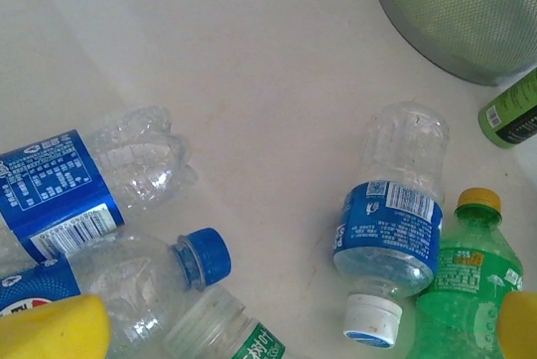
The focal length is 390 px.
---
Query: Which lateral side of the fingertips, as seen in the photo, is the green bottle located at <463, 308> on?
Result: Right
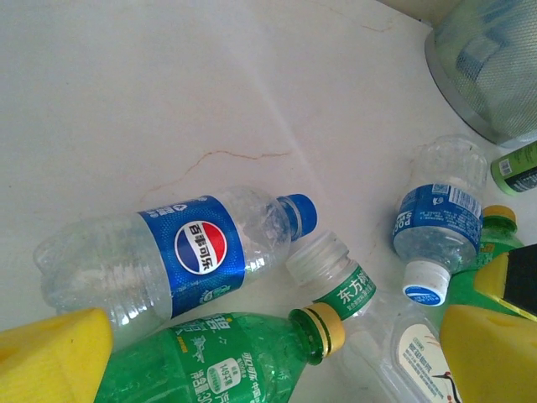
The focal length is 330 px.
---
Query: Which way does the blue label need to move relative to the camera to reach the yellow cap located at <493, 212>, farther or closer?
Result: Farther
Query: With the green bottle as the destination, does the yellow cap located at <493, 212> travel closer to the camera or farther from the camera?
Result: Closer
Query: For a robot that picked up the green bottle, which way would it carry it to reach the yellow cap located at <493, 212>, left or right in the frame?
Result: Right
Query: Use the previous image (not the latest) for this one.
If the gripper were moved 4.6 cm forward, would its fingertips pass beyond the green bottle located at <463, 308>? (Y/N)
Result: N
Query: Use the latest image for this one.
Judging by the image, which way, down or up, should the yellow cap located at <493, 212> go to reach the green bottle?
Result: Down
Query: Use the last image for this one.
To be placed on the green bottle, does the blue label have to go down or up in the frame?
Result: Down
